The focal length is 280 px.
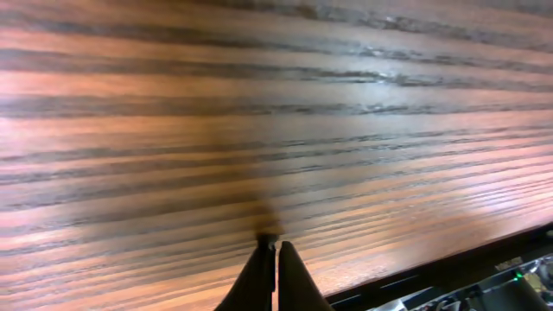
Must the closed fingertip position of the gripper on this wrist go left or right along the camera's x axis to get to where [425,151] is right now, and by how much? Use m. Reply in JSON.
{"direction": "right", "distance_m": 0.049}

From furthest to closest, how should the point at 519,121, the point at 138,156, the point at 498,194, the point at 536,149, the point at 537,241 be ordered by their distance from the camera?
the point at 537,241 → the point at 498,194 → the point at 536,149 → the point at 519,121 → the point at 138,156

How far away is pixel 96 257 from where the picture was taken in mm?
74

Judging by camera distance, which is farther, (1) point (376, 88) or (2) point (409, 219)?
(2) point (409, 219)

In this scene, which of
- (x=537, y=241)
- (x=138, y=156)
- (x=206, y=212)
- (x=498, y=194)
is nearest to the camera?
(x=138, y=156)

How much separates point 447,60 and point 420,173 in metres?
0.050

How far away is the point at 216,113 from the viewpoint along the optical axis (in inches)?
2.06

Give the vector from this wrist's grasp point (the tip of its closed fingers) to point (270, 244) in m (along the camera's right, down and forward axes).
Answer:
(-0.001, -0.002, 0.006)

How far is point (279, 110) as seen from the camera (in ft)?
0.186

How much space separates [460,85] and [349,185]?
0.041 meters

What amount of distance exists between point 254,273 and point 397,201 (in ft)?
0.233

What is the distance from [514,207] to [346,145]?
196 millimetres

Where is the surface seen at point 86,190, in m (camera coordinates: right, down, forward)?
(-0.038, 0.007, 0.056)

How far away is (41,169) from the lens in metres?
0.048

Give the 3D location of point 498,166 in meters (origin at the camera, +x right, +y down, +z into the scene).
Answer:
(0.098, 0.004, 0.123)

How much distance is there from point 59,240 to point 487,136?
130mm

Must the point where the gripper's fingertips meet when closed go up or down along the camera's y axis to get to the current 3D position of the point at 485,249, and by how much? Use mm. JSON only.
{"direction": "down", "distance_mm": 64}

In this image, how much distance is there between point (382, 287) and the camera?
0.799ft

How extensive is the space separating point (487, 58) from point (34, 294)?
0.435 feet

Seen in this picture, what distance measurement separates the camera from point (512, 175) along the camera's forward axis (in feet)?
0.461

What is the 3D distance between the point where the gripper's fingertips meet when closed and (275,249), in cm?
0.7

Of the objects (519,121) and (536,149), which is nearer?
(519,121)

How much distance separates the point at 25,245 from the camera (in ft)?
0.199

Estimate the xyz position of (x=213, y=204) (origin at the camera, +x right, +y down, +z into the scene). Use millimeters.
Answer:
(-16, 12, 73)

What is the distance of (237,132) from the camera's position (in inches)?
2.27

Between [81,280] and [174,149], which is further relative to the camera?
[81,280]

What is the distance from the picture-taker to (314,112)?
6.1 cm
